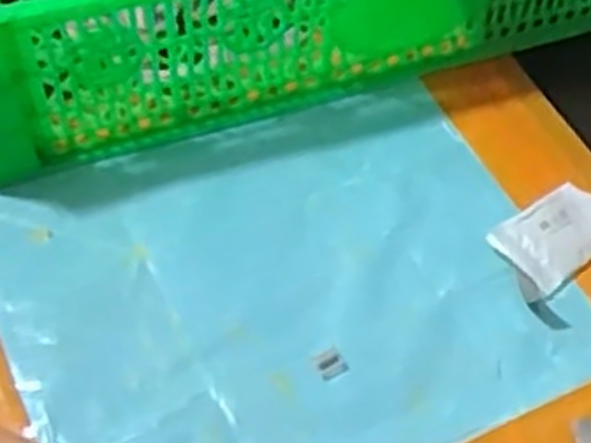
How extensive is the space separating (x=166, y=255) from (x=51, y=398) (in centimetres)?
8.4

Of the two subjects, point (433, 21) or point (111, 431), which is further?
point (433, 21)

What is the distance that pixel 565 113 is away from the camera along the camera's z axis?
0.55 meters

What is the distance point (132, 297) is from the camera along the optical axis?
464mm

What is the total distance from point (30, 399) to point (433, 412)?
0.17 metres

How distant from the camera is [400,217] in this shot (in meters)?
0.50

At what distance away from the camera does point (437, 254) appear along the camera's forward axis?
19.10 inches

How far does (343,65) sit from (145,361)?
20.3 centimetres

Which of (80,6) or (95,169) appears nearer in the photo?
(80,6)

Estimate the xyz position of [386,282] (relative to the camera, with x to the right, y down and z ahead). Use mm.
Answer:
(41, 28, 474)

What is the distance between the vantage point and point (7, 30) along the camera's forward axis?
17.45 inches

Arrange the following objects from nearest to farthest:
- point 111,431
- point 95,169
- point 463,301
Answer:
point 111,431 < point 463,301 < point 95,169

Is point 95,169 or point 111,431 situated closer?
point 111,431

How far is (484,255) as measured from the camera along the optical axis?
48.2cm

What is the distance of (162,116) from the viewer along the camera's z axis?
0.53m

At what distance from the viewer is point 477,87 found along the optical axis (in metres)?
0.56

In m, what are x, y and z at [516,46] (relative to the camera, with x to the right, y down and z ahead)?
(0.126, -0.100, 0.591)

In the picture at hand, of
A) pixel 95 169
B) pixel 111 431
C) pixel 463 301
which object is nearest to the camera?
pixel 111 431

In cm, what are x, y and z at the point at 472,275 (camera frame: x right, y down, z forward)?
(8.1, 2.5, 47.7)

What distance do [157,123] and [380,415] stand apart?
0.20 meters

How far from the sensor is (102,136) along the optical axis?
1.713ft

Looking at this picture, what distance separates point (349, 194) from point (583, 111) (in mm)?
141

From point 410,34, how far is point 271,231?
14.1cm
